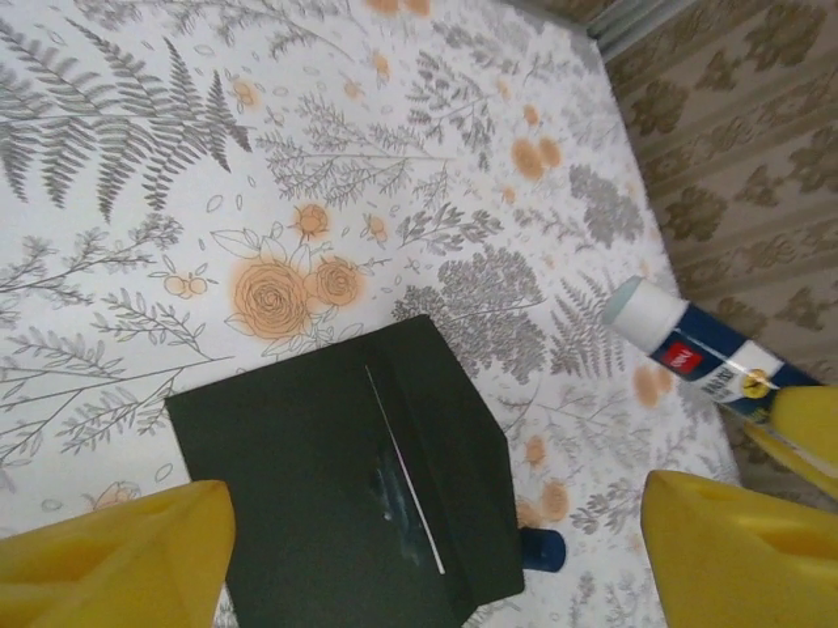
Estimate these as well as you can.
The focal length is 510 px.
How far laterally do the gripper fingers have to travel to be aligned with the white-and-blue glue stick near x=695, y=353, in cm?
right: 9.2

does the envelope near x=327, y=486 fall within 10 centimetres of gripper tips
No

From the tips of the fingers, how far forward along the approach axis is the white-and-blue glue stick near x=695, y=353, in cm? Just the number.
8.3

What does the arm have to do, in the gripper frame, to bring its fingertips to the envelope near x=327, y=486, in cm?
left: 5.1, then down: 12.1, then forward: 12.7

